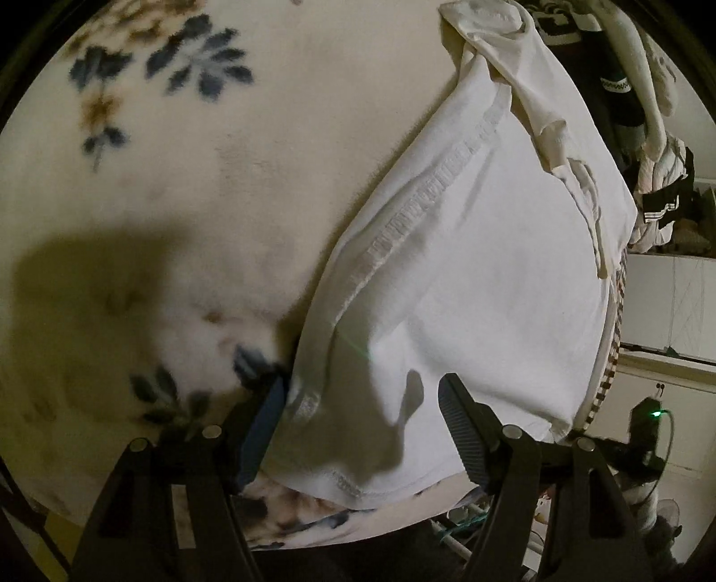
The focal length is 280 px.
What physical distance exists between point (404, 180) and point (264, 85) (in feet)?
0.217

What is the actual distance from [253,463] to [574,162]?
0.294m

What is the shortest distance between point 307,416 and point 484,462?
7.3 centimetres

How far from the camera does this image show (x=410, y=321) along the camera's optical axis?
12.1 centimetres

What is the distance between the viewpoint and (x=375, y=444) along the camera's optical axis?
115 millimetres

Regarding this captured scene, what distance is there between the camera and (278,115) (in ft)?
0.247

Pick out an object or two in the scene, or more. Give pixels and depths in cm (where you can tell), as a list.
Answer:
- creased cream garment (537, 90)
- white garment (469, 268): 13.1 cm

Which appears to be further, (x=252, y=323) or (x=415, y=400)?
(x=415, y=400)

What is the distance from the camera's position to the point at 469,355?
144 millimetres

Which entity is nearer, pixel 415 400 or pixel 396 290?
pixel 396 290

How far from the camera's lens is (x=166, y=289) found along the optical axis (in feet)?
0.252

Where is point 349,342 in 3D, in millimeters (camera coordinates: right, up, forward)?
(-3, -16, 104)

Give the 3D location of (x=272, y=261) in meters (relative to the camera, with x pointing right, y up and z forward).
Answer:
(-0.030, 0.014, 0.090)

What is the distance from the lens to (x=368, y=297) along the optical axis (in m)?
0.102

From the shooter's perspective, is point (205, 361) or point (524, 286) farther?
point (524, 286)

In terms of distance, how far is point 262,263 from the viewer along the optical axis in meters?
0.089

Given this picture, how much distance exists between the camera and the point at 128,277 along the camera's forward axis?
7.0cm

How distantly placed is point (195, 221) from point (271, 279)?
34 mm
